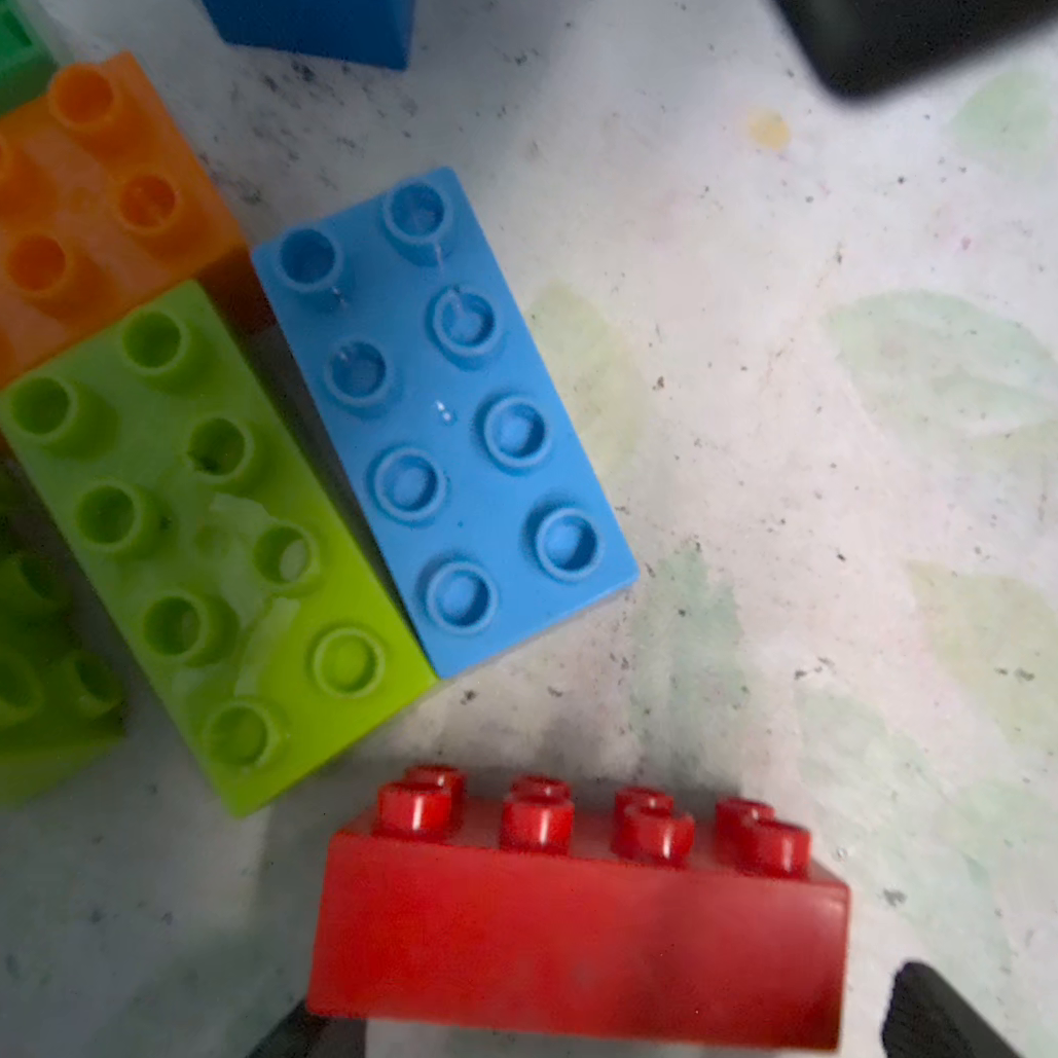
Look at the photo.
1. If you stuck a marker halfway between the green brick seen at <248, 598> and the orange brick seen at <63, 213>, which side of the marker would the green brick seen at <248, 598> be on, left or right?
right
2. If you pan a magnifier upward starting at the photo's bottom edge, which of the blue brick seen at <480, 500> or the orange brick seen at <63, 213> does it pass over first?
the blue brick
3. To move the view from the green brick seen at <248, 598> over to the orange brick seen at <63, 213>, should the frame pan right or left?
left
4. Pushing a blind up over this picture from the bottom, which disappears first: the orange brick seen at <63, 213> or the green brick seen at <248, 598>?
the green brick
